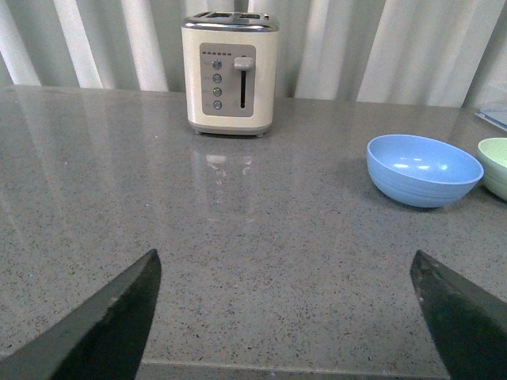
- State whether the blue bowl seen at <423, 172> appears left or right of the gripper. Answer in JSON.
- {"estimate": "right"}
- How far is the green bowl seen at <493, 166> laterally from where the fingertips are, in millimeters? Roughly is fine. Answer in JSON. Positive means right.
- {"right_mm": 290}
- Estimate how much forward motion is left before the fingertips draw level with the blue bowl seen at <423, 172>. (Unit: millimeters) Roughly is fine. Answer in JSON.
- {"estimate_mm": 312}
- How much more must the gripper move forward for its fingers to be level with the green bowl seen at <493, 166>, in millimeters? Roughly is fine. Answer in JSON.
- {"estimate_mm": 276}
